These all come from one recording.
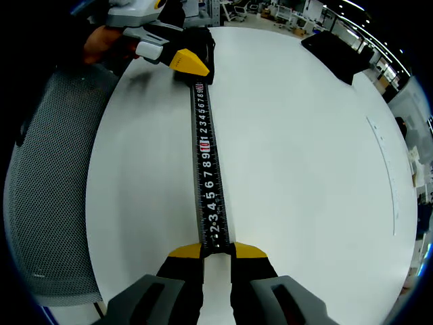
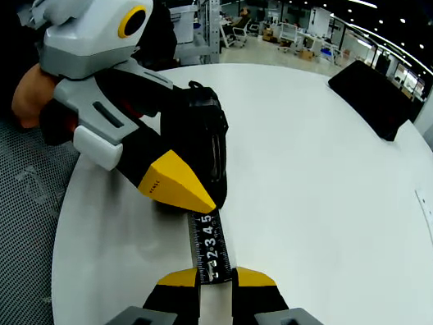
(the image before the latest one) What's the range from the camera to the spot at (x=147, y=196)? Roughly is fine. Close to 0.14 m.
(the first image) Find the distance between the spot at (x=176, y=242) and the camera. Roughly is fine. That's 0.13 m.
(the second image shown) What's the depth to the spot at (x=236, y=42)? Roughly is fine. It's about 3.17 m away.
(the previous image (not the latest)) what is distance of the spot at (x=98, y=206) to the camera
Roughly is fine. I'd estimate 0.13 m.
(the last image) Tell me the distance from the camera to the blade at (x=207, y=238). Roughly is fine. Depth: 0.11 m.
